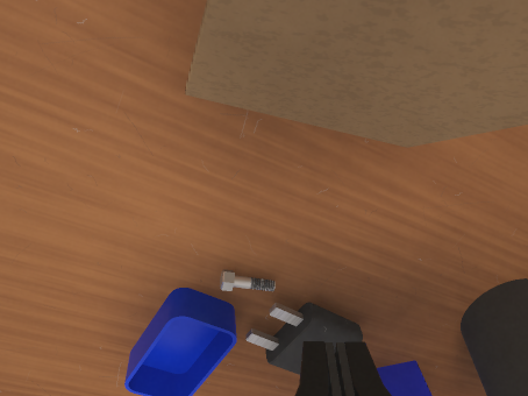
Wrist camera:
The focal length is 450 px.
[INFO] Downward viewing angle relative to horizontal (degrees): 58
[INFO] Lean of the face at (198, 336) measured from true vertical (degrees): 90
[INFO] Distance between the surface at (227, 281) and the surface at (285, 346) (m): 0.05
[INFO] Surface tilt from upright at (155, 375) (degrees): 1
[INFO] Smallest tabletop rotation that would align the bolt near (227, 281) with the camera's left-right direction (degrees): 15
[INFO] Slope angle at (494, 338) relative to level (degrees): 83
